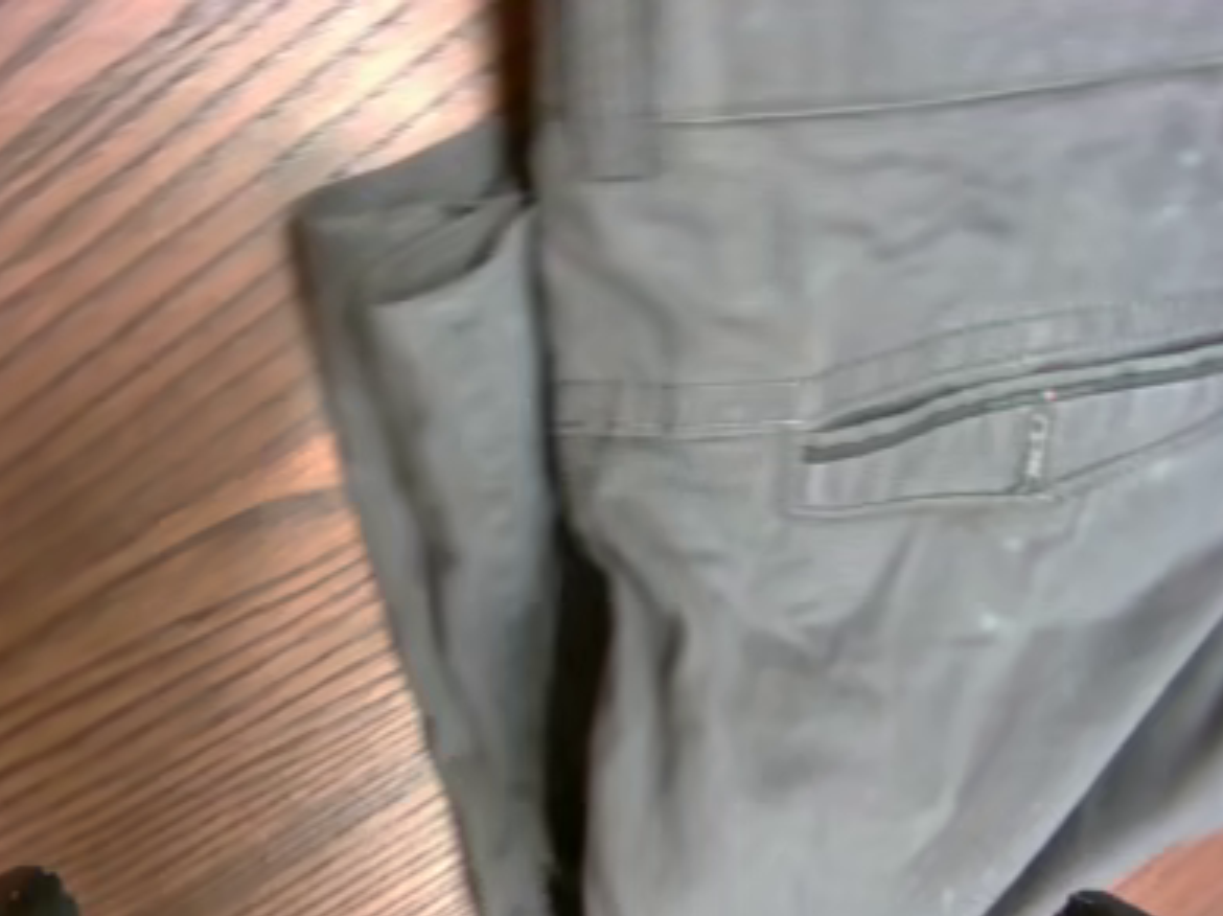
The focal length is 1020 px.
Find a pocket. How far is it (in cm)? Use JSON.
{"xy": [1033, 434], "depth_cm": 24.5}
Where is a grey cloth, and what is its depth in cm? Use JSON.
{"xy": [954, 302], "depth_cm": 23.0}
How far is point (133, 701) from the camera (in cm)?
21.1
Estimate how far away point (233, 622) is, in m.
0.213
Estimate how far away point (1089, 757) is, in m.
0.275
